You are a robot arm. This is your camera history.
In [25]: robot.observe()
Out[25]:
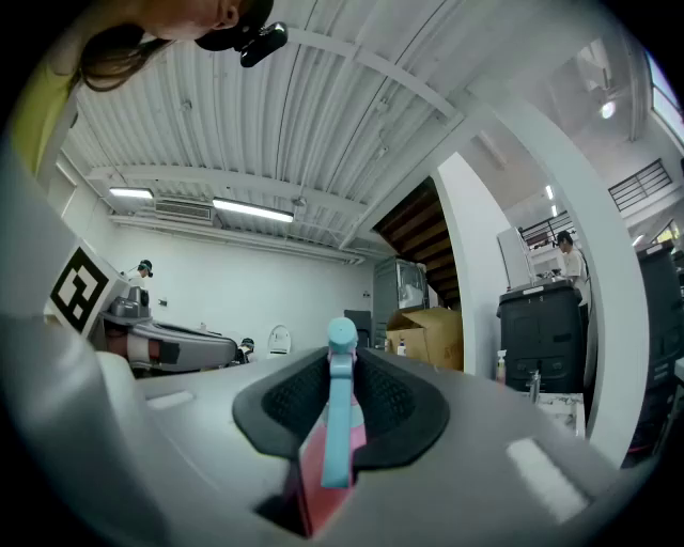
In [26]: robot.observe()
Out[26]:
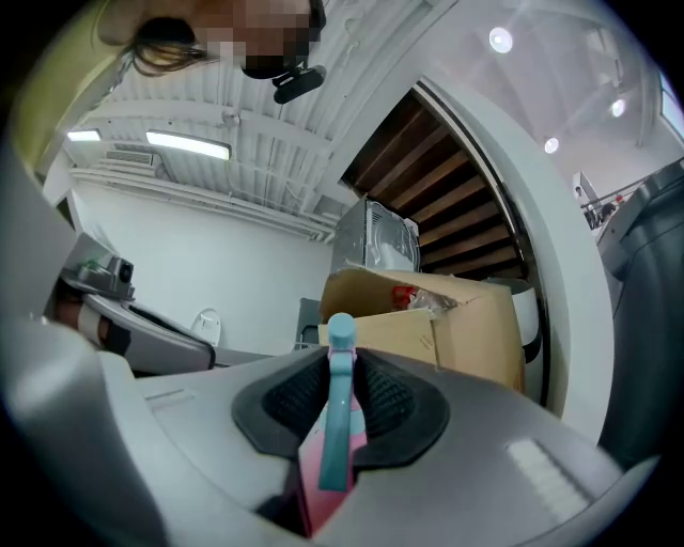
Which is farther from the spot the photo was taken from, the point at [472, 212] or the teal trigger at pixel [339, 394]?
The point at [472, 212]
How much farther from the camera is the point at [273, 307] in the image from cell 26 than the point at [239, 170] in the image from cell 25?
2.0 feet
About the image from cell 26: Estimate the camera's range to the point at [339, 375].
About 0.3 feet
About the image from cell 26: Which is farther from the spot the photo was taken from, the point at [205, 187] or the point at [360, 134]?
The point at [205, 187]
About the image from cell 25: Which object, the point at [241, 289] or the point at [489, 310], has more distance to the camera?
The point at [241, 289]
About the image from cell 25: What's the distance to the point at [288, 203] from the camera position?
About 7.7 feet
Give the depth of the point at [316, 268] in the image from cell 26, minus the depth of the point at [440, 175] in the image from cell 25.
4.9 feet
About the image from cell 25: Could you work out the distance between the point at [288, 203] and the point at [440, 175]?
About 6.9 feet
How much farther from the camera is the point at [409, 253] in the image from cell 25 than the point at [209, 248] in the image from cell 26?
2.3 feet
